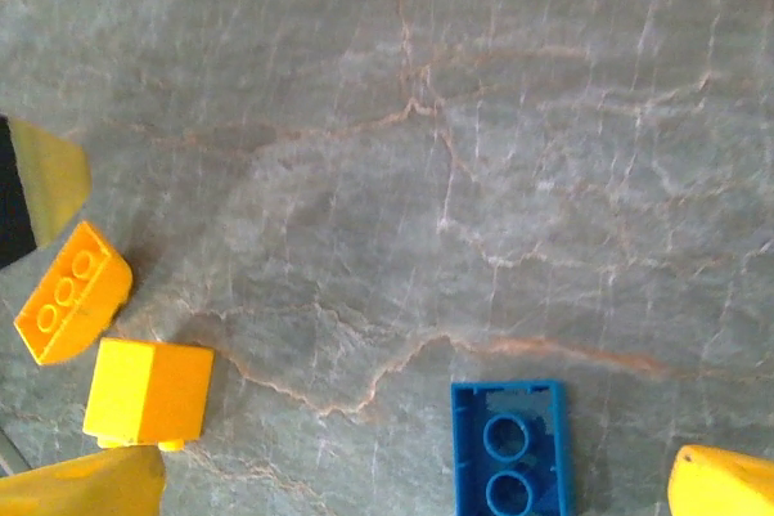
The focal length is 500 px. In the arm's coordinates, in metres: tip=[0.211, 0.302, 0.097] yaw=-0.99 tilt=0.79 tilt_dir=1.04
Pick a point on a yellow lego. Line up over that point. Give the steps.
Yellow lego: pixel (149, 391)
Spot straight below the gripper: (503, 445)
Offset right in the image ≈ -0.135 m
Offset up in the image ≈ 0.016 m
Image right, in the arm's axes = (cos(yaw), sin(yaw)) = (cos(-0.99), sin(-0.99)) = (0.549, -0.836)
Image up, in the arm's axes = (-sin(yaw), cos(yaw)) = (0.836, 0.549)
Move = offset right × image right + offset up × image up = -0.135 × (0.549, -0.836) + 0.016 × (0.836, 0.549) = (-0.061, 0.122) m
Goal = tip + move = (0.211, 0.302) + (-0.061, 0.122) = (0.150, 0.424) m
Length of the move = √((-0.061)² + 0.122²) = 0.136 m
Lined up to begin with (within 0.02 m)? 0.136 ≥ 0.02, so no
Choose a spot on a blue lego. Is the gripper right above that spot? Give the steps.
Blue lego: pixel (512, 470)
Spot straight below the gripper: (503, 445)
Offset right in the image ≈ 0.002 m
Offset up in the image ≈ -0.007 m
Image right, in the arm's axes = (cos(yaw), sin(yaw)) = (cos(-0.99), sin(-0.99)) = (0.549, -0.836)
Image up, in the arm's axes = (-sin(yaw), cos(yaw)) = (0.836, 0.549)
Move = offset right × image right + offset up × image up = 0.002 × (0.549, -0.836) + (-0.007) × (0.836, 0.549) = (-0.005, -0.006) m
Goal = tip + move = (0.211, 0.302) + (-0.005, -0.006) = (0.206, 0.296) m
Length of the move = √((-0.005)² + (-0.006)²) = 0.008 m
Lined up (within 0.02 m)? 0.008 < 0.02, so yes
